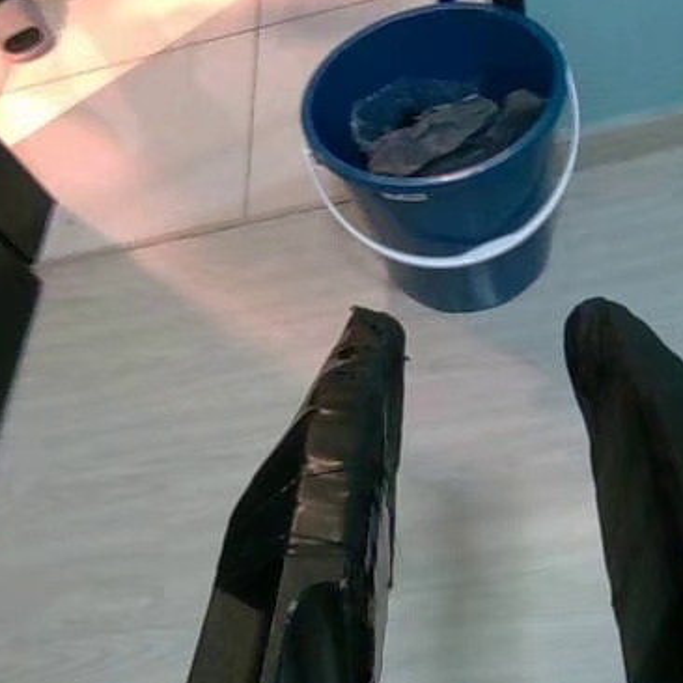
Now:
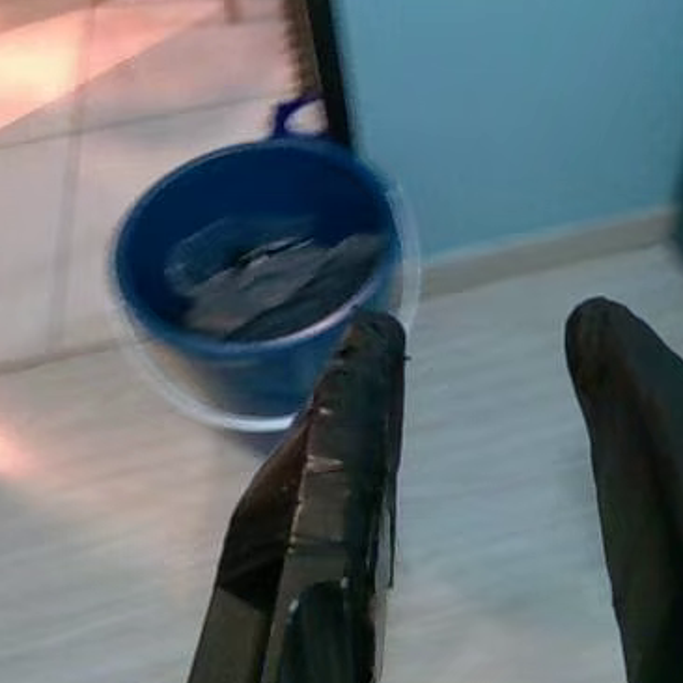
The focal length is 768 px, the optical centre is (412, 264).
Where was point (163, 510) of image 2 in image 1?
hidden
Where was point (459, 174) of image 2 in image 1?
[624, 35]
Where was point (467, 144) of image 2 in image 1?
[633, 2]
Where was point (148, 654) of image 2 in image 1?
hidden
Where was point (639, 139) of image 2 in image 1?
out of view
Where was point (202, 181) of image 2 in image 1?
[379, 46]
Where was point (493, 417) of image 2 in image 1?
[651, 274]
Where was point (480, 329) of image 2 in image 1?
[640, 195]
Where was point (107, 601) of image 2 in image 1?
hidden
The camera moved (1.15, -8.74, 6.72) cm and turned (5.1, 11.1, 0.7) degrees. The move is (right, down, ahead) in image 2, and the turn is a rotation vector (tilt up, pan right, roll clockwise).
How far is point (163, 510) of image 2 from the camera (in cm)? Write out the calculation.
Match in image 1: hidden, so can't triangulate
Estimated depth ≈ 87.4 cm
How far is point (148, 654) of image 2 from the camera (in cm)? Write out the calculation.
Match in image 1: hidden, so can't triangulate
Estimated depth ≈ 78.8 cm
